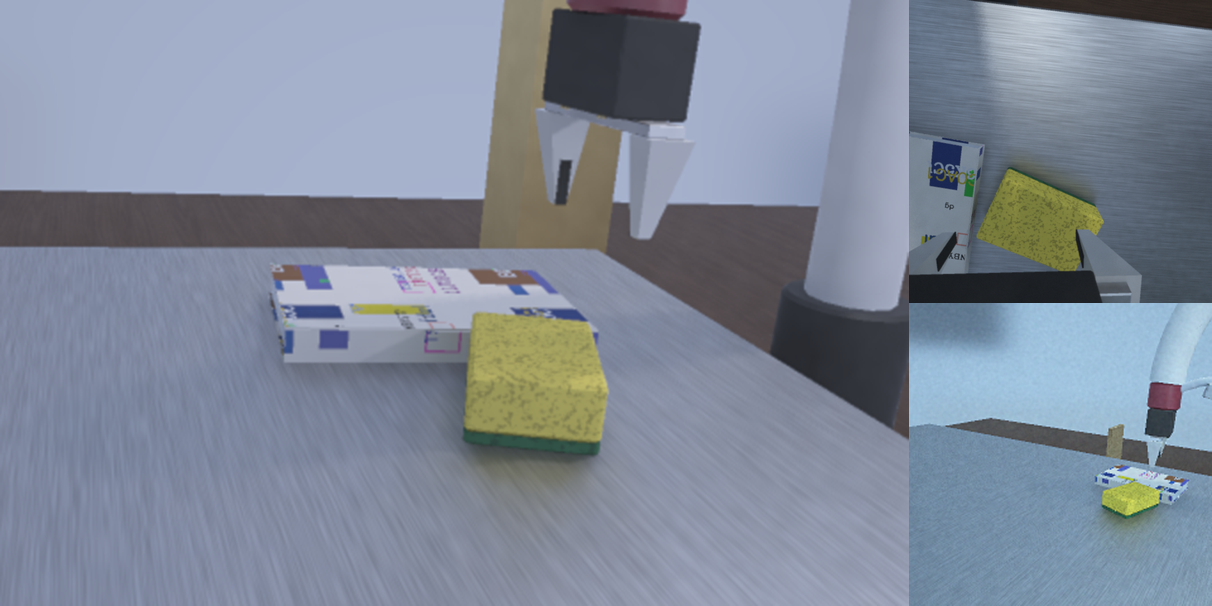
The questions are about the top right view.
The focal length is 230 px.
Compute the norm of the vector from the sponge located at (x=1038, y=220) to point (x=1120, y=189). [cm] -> 9.1 cm or so.
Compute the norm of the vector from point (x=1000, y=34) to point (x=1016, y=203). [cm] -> 14.6 cm or so.
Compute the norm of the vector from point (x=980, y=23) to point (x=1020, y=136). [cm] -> 10.2 cm or so.
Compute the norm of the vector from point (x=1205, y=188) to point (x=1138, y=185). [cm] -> 7.1 cm or so.
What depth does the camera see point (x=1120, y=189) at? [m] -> I'd say 0.237 m.
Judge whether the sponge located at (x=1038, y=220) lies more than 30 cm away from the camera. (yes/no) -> No.
